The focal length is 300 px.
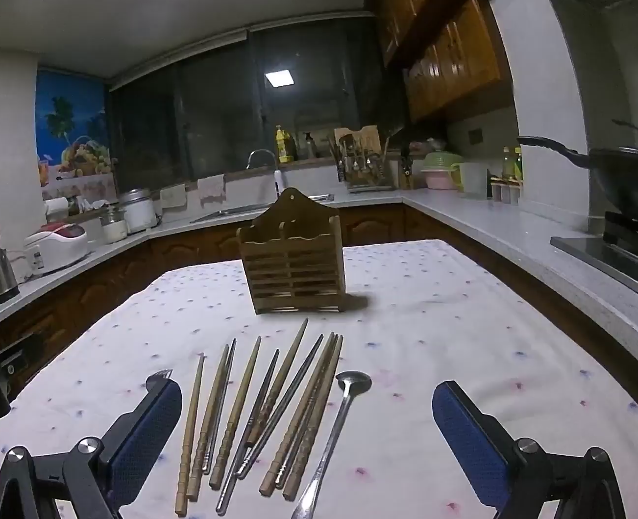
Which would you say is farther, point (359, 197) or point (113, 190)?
point (113, 190)

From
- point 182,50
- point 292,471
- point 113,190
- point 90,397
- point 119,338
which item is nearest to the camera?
point 292,471

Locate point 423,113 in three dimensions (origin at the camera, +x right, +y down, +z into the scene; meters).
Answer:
(0.640, -0.908, 1.620)

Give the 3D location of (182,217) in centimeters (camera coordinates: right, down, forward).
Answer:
(-100.8, -33.5, 206.9)

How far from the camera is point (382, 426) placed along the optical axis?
0.220 metres

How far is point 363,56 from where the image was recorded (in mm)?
1890

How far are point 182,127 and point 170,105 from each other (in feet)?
0.806

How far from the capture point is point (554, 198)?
0.671 m

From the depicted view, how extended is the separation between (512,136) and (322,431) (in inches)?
59.27

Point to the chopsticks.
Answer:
(256,411)

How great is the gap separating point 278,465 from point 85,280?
131.2cm

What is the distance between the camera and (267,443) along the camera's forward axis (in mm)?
214

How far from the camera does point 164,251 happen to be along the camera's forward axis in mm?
1576

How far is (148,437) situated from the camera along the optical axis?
0.068 m

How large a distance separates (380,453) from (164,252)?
1.678m

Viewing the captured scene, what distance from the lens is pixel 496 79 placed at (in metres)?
0.760

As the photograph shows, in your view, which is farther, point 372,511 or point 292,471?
point 292,471

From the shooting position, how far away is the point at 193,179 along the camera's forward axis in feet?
7.138
